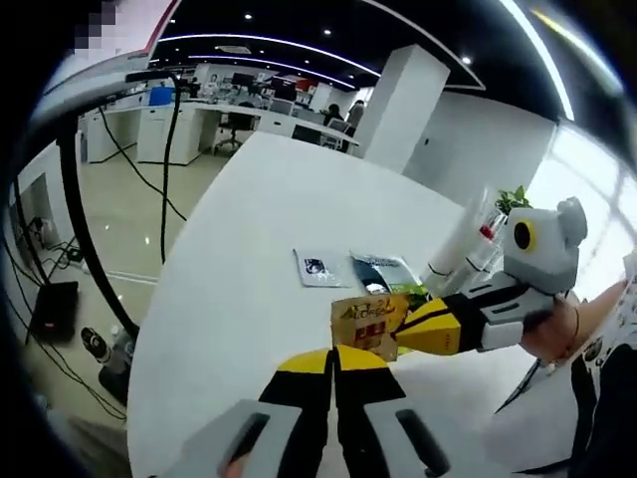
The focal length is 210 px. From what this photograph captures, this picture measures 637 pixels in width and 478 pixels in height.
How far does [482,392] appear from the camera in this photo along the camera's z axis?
165mm

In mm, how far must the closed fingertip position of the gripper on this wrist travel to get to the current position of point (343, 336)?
14

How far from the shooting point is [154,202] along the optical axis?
1.232m

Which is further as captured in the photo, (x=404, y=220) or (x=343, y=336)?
(x=404, y=220)

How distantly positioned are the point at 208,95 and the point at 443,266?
5.436 m

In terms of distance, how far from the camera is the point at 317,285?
0.227 m

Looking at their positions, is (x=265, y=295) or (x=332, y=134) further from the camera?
(x=332, y=134)

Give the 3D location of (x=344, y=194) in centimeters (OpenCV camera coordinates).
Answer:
(3.9, -13.6, 48.7)

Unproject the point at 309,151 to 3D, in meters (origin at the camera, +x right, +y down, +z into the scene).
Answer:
(-0.075, -0.392, 0.755)

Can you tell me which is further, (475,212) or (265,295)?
(475,212)

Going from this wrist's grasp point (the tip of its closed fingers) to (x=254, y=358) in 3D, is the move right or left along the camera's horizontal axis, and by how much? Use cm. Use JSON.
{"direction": "left", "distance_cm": 5.4}

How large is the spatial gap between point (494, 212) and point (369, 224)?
0.235 m

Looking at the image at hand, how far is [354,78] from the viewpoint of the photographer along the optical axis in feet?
13.525

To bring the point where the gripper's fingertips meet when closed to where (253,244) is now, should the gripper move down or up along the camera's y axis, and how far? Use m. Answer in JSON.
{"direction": "up", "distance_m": 0.059}

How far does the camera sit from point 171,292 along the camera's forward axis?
147 mm

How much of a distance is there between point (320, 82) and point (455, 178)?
171.14 inches

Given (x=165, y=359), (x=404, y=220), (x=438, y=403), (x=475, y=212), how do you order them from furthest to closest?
(x=404, y=220) > (x=475, y=212) > (x=438, y=403) > (x=165, y=359)

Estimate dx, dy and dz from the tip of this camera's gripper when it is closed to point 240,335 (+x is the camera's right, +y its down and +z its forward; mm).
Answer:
(-68, 16, 25)

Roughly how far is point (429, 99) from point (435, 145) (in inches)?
35.86

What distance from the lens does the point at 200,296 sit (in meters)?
0.160

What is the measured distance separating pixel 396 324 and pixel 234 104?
3.570 meters

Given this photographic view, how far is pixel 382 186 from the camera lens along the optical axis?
0.709m

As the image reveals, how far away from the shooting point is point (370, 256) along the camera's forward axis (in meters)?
0.313

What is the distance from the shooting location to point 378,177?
2.680ft

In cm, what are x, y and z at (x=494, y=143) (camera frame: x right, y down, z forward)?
(220.7, -143.8, 185.9)

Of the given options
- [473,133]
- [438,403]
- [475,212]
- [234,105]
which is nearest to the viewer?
[438,403]

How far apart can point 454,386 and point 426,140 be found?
3.832 metres
